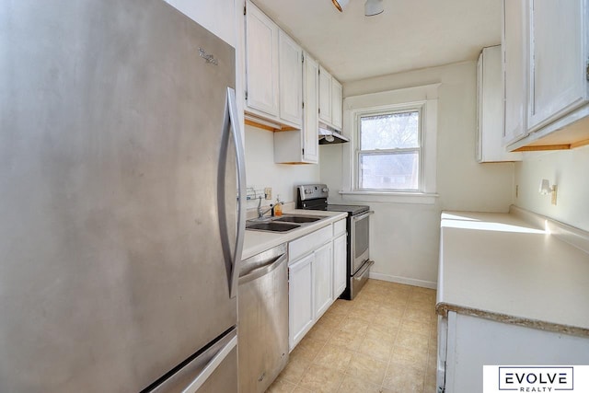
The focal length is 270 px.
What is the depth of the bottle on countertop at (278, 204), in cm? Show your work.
Endpoints: (278, 194), (278, 216)
Actual span ~ 20.8 cm
Apparent span = 216 - 194 = 22 px
Depth = focal length * actual span / apparent span = 270 * 20.8 / 22 = 255.3 cm
